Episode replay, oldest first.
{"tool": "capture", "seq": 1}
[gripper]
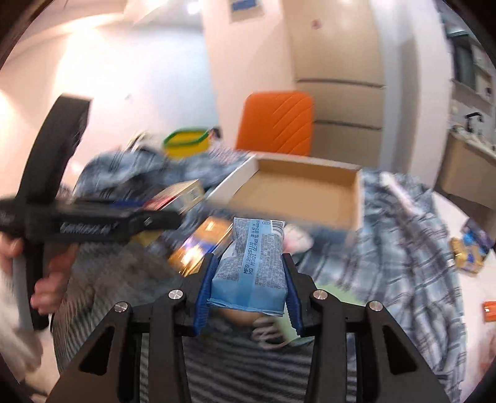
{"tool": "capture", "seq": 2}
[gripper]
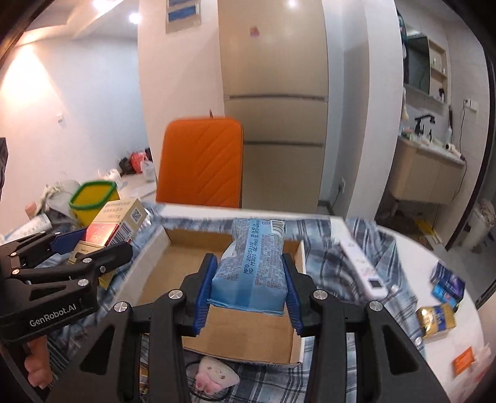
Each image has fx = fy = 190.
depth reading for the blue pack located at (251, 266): 97 millimetres
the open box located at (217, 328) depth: 209 millimetres
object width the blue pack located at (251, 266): 36 millimetres
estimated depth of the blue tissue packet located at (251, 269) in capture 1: 96 millimetres
